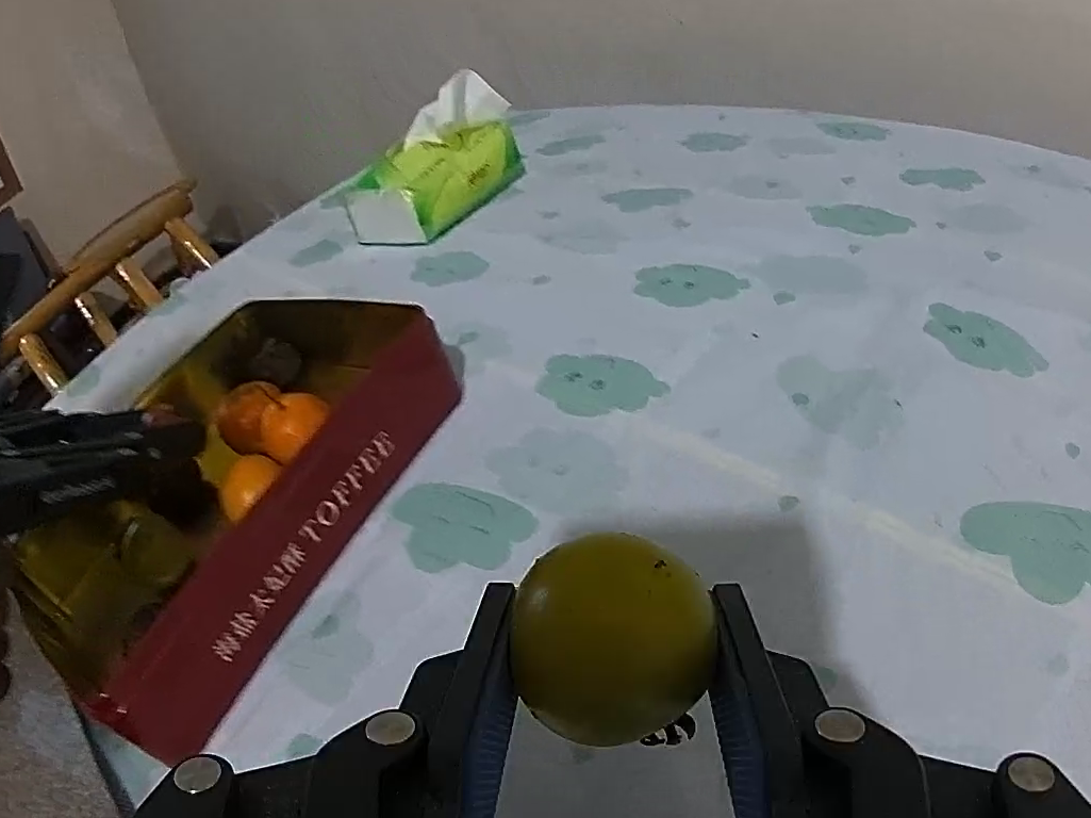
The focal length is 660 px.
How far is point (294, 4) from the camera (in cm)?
115.9
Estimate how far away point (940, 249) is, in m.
0.34
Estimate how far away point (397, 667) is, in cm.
21.6
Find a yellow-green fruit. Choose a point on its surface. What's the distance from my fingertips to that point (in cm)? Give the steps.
Where the fingertips would meet: pixel (618, 617), depth ~ 12.9 cm
Yellow-green fruit: pixel (613, 627), depth ~ 9.6 cm
Forward = object depth - fingertip depth = 9.6 - 12.9 = -3.3 cm
Right of the fingertips ~ -0.1 cm
Down from the fingertips ~ -0.8 cm
Total distance = sqrt(forward**2 + right**2 + down**2) = sqrt((-3.3)**2 + (-0.1)**2 + (-0.8)**2) = 3.4 cm
